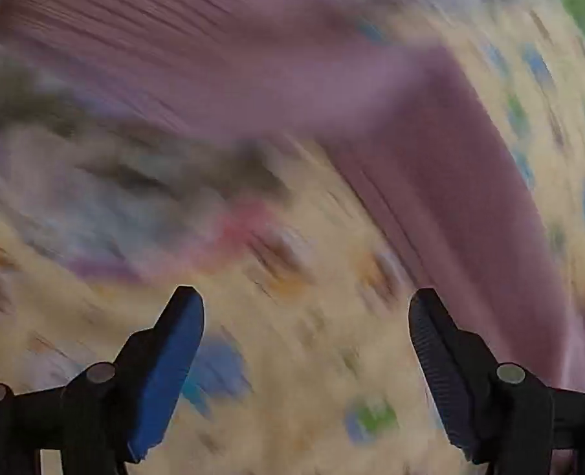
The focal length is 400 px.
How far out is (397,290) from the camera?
19.7 cm

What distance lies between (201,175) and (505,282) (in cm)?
16.7

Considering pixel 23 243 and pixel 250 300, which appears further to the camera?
pixel 250 300

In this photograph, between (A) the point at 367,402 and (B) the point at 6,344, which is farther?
(A) the point at 367,402

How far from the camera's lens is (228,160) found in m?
0.169

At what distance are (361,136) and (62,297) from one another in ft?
0.516

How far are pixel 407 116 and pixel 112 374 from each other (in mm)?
180

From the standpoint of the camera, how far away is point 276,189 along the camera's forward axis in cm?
17.7

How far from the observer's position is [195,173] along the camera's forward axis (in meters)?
0.161

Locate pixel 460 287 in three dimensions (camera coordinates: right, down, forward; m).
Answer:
(0.091, 0.029, 0.204)

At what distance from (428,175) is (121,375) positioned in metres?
0.174

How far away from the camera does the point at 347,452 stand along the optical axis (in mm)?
168

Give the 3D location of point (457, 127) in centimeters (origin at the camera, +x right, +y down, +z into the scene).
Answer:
(8.7, -5.6, 19.2)

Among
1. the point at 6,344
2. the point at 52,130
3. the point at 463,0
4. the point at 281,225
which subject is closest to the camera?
the point at 6,344

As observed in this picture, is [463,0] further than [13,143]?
Yes

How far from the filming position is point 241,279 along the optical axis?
16.3 cm

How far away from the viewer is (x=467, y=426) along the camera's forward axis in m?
0.069

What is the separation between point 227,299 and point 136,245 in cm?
4.2

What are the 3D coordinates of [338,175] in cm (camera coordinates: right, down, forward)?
(2.3, -3.0, 19.4)

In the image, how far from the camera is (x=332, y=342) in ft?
0.579

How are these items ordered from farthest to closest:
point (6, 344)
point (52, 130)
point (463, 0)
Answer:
1. point (463, 0)
2. point (52, 130)
3. point (6, 344)

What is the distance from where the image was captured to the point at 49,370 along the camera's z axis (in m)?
0.120
